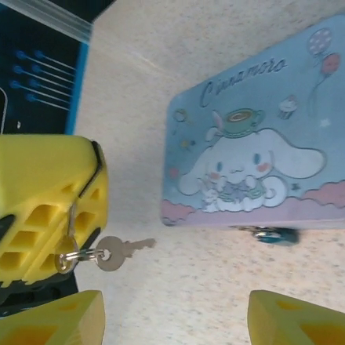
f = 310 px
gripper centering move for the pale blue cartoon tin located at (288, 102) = 7.6 cm to the right; 3.5 cm up.
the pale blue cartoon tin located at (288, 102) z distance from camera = 20.3 cm.
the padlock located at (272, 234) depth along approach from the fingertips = 13.4 cm.
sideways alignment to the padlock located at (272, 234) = 7.8 cm to the right.
